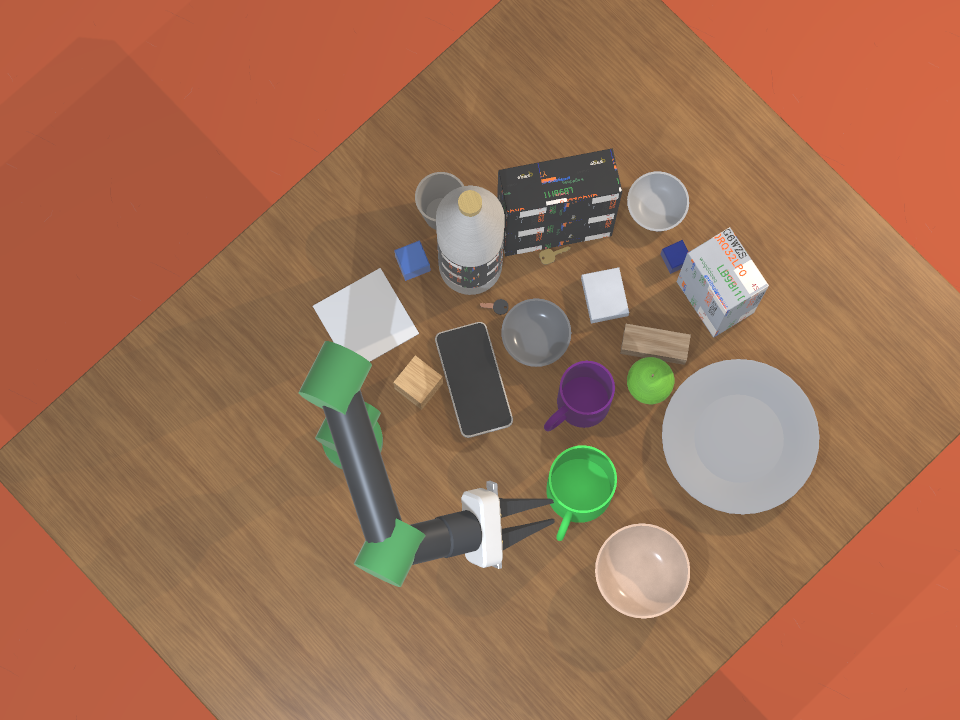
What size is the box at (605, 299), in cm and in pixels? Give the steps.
Actual size ≈ 6.8 cm
Edge pixels: (600, 271), (610, 319)
Apparent size = √((610 − 600)² + (319 − 271)²) = 49 px
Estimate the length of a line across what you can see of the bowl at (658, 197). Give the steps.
Actual size ≈ 8.0 cm
Edge pixels: (658, 172), (658, 230)
Apparent size = 230 − 172 = 58 px
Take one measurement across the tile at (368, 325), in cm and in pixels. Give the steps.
Actual size ≈ 10.6 cm
Edge pixels: (347, 287), (384, 353)
Apparent size = √((384 − 347)² + (353 − 287)²) = 76 px
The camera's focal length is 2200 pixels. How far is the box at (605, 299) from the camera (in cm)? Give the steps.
Distance from the camera = focal length × actual size ÷ apparent size = 2200 × 6.8 ÷ 49 = 305.3 cm
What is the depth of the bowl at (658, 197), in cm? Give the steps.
Distance from the camera = focal length × actual size ÷ apparent size = 2200 × 8.0 ÷ 58 = 303.4 cm
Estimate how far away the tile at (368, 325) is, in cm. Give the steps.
Distance from the camera = focal length × actual size ÷ apparent size = 2200 × 10.6 ÷ 76 = 306.8 cm
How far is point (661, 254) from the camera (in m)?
3.03
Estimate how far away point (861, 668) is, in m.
3.60
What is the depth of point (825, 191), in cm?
305.6
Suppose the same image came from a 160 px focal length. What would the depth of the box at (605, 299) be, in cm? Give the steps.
Distance from the camera = focal length × actual size ÷ apparent size = 160 × 6.8 ÷ 49 = 22.2 cm
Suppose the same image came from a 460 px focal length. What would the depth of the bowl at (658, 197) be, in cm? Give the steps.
Distance from the camera = focal length × actual size ÷ apparent size = 460 × 8.0 ÷ 58 = 63.4 cm
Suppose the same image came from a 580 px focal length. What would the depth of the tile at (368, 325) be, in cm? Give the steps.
Distance from the camera = focal length × actual size ÷ apparent size = 580 × 10.6 ÷ 76 = 80.9 cm
